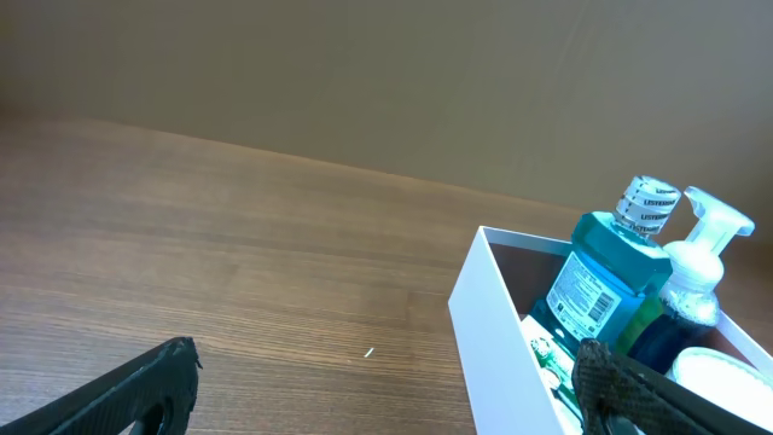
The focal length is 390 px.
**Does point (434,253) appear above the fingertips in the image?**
Yes.

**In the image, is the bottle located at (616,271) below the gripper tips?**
No.

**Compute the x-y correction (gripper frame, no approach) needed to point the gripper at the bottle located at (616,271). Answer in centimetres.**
You'd move 17.0 centimetres to the right and 9.0 centimetres down.

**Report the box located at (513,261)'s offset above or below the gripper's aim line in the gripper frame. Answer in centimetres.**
The up/down offset of the box located at (513,261) from the tool axis, in the end effector's frame, is 12.2 centimetres down.

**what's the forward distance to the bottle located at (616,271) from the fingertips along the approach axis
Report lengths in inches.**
Estimated 6.8 inches.

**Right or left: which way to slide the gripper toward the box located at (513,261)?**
Going by the photo, right.

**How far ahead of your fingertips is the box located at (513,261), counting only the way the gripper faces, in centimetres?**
Something like 23.6 centimetres.

